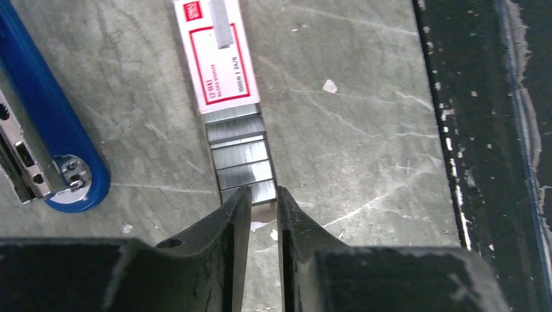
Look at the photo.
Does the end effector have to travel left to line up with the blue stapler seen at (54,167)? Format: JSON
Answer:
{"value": true}
